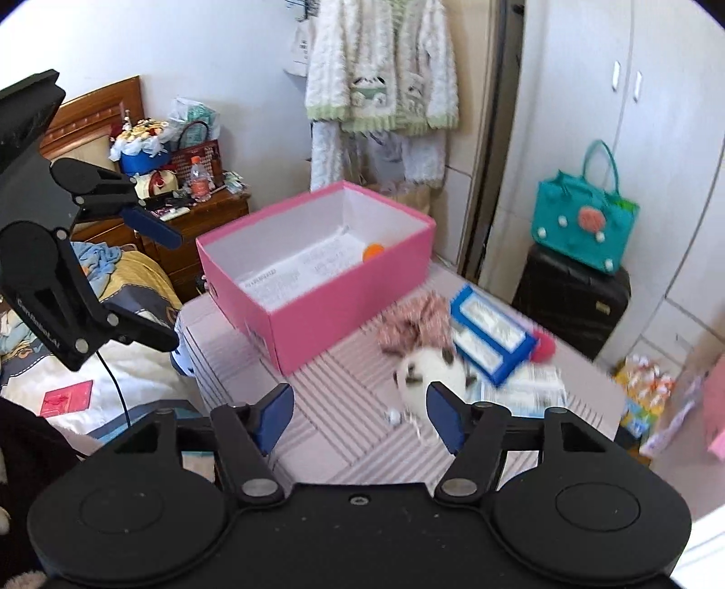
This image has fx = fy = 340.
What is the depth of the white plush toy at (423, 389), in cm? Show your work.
Physical size ~ 7.6 cm
Endpoints: (406, 408), (456, 355)
Size in the image = sqrt((456 - 406)**2 + (408 - 355)**2) = 73 px
Depth = focal length * physical size / size in the image = 340 * 7.6 / 73 = 35.4 cm
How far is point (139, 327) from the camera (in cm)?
16.2
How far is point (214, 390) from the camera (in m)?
0.39
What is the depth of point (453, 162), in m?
1.28
